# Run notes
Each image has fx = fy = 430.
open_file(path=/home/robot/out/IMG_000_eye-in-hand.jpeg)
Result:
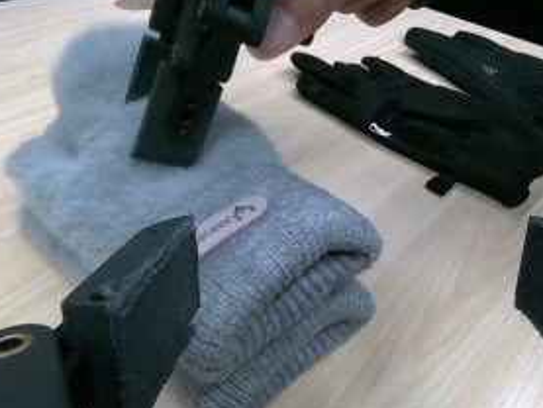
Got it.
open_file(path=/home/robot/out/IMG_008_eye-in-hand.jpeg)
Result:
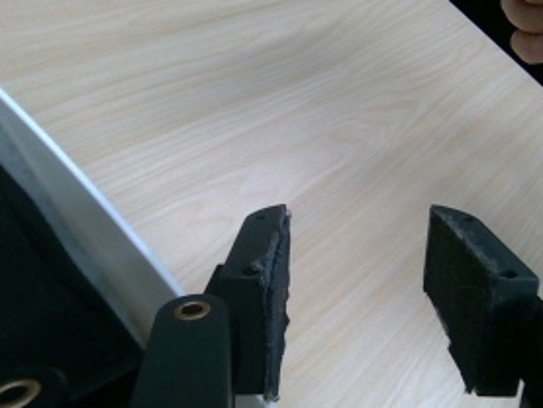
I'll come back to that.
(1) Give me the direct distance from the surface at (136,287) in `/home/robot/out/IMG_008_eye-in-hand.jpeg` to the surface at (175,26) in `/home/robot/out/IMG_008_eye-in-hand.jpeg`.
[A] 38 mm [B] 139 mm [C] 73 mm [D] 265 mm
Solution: D
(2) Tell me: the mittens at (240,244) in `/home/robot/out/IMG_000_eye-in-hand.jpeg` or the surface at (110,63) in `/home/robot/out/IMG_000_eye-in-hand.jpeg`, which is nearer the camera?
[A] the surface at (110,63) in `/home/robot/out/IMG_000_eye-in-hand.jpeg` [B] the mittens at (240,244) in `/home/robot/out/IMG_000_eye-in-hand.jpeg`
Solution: B
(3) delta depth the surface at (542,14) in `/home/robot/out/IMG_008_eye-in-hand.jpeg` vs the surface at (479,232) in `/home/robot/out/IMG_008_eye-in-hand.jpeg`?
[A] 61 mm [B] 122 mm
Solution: B
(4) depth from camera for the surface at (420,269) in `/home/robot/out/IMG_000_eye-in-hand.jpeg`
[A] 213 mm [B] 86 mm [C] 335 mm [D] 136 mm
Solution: A
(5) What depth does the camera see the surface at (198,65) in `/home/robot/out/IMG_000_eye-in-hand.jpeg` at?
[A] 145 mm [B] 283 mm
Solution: A
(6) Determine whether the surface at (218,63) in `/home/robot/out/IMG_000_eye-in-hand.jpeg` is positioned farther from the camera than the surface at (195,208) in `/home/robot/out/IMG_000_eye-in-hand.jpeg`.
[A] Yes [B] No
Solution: B
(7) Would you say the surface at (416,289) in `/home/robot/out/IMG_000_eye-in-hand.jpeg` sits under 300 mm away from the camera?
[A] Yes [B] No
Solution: A
